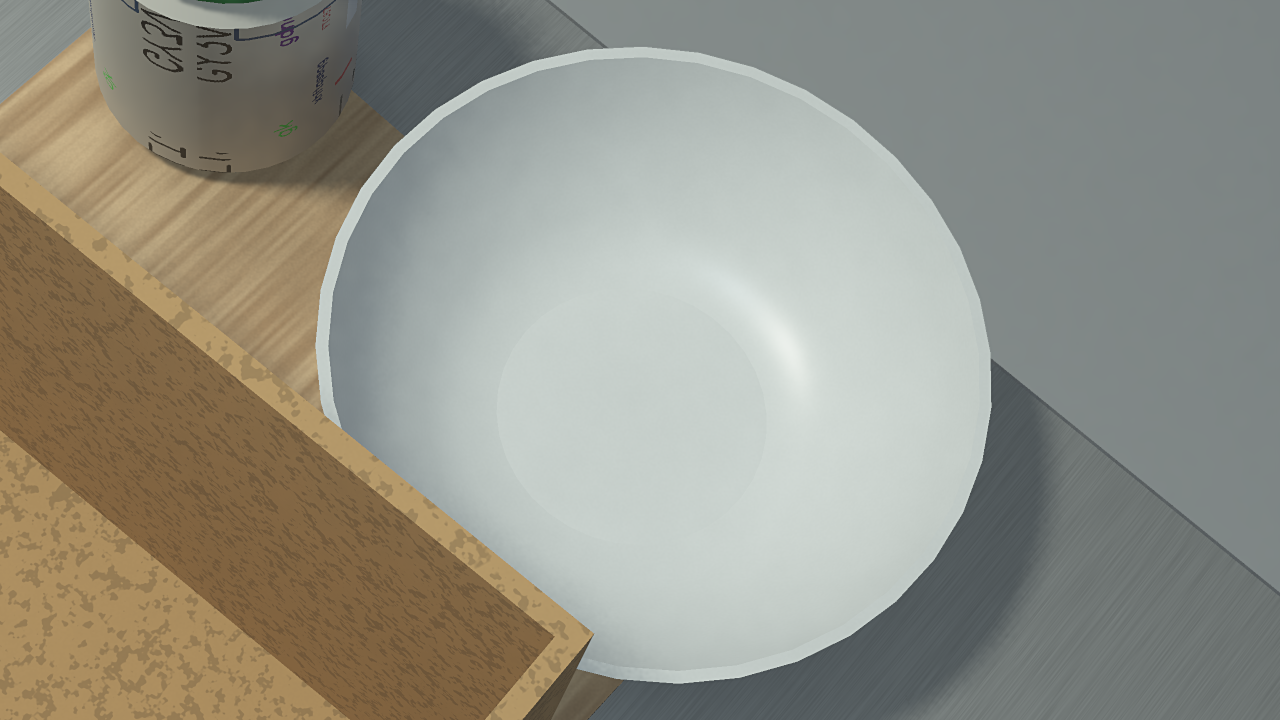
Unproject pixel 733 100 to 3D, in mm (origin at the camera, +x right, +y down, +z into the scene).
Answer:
(24, -67, 651)

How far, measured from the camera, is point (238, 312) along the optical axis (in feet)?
2.141

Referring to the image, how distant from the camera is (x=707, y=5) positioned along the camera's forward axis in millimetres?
1779

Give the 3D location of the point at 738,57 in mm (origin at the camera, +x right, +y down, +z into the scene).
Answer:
(69, -211, 1768)

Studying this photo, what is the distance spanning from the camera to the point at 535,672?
0.456 meters

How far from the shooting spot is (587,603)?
623 millimetres

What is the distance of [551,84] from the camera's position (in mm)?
641

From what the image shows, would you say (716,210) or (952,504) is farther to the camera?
(716,210)

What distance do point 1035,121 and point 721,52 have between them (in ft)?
0.746

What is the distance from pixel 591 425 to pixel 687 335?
0.120 ft

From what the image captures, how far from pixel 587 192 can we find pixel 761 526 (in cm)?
9.8

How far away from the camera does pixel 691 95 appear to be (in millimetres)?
651

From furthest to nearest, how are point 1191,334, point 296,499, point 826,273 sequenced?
point 1191,334 → point 826,273 → point 296,499

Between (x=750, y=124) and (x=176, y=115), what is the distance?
146mm

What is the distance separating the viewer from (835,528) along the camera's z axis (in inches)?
25.06

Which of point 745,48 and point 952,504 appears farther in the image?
point 745,48

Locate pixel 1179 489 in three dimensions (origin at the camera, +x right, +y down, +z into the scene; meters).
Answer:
(0.361, 0.087, 1.697)

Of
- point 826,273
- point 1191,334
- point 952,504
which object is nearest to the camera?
point 952,504

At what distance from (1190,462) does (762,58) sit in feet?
1.328

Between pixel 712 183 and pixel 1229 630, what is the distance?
179 mm

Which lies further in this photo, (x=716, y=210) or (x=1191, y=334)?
(x=1191, y=334)

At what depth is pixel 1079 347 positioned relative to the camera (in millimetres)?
1725

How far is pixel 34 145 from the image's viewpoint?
0.661 metres
